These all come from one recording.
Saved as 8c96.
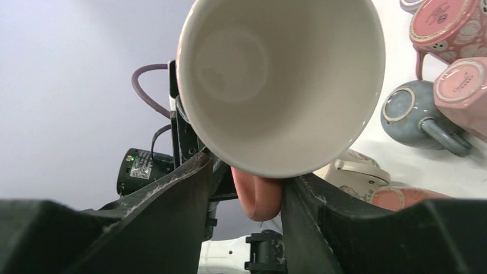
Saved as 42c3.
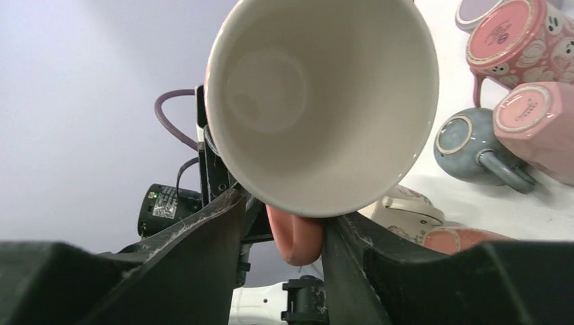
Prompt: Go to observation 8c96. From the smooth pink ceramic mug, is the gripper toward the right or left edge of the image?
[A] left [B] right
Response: [A] left

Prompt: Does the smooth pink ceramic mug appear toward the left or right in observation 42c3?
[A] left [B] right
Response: [B] right

